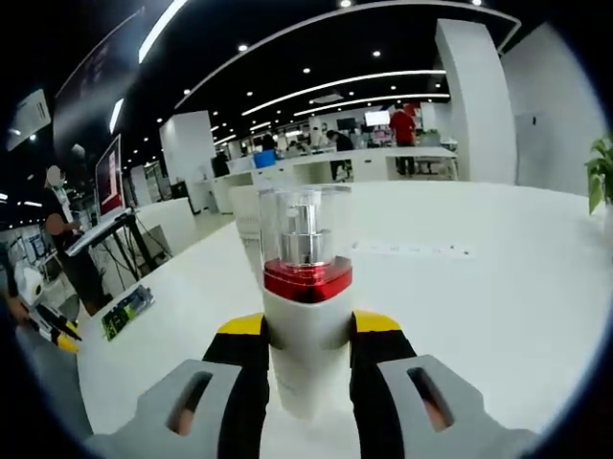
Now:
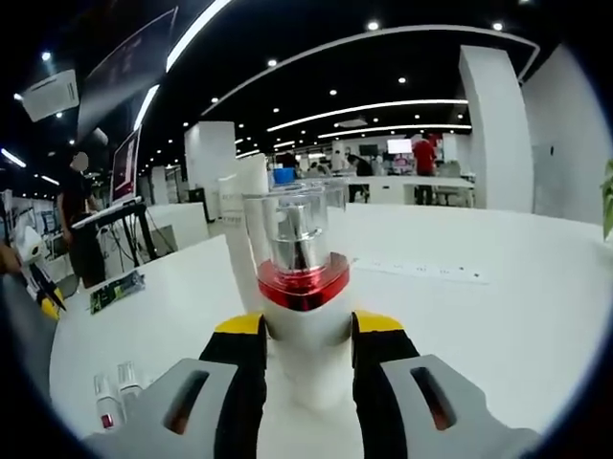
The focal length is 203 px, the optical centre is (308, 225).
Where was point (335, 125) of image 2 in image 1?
[310, 102]
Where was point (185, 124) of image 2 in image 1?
[159, 120]
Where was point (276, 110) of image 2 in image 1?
[249, 93]
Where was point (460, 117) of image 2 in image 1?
[437, 86]
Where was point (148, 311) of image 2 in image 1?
[165, 324]
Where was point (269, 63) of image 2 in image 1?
[240, 48]
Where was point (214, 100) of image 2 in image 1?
[186, 92]
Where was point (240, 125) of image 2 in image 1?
[215, 113]
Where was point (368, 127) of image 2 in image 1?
[344, 101]
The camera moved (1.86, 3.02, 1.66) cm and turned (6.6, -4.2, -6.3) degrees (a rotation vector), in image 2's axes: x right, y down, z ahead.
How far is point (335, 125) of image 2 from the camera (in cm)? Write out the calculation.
Same point in image 1: (310, 102)
Lens distortion: too large to triangulate
Estimated depth ≈ 527.5 cm
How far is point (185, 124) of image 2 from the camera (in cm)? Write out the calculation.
Same point in image 1: (159, 120)
Lens distortion: too large to triangulate
Estimated depth ≈ 393.1 cm
